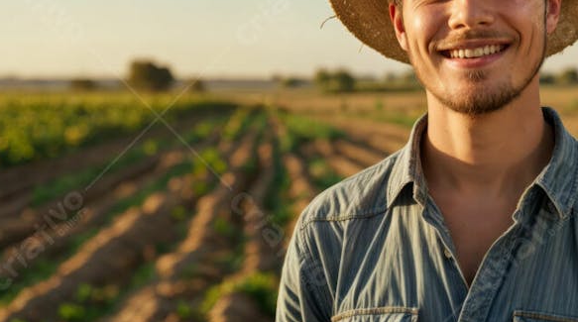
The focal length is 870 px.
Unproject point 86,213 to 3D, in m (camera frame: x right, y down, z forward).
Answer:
(-3.13, 0.81, 13.49)

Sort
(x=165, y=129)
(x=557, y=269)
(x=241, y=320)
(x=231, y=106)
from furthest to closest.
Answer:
(x=231, y=106)
(x=165, y=129)
(x=241, y=320)
(x=557, y=269)

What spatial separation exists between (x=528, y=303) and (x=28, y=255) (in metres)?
9.54

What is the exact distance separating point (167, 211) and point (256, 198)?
76.0 inches

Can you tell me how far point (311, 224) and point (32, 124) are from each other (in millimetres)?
23750

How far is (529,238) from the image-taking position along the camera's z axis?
199 cm

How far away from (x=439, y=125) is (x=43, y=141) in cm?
2048

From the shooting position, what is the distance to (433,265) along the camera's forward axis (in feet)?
6.70

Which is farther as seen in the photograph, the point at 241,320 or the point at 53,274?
the point at 53,274

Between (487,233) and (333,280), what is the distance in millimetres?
388

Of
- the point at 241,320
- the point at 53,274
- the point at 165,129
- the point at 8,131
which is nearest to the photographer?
the point at 241,320

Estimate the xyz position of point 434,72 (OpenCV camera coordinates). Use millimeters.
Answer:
(348, -211, 2075)

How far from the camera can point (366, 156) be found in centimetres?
1974

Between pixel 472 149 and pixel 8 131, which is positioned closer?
pixel 472 149

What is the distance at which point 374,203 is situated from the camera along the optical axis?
7.21 feet

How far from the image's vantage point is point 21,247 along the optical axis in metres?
11.1

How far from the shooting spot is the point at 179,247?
35.3 feet

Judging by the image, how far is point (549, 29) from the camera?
2173 millimetres

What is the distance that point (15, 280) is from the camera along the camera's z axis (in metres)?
9.68

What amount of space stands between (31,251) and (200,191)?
403 cm

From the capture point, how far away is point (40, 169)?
768 inches

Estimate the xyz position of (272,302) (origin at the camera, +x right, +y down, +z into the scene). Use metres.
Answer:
(-0.15, 1.23, 7.62)

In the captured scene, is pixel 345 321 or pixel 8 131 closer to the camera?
pixel 345 321
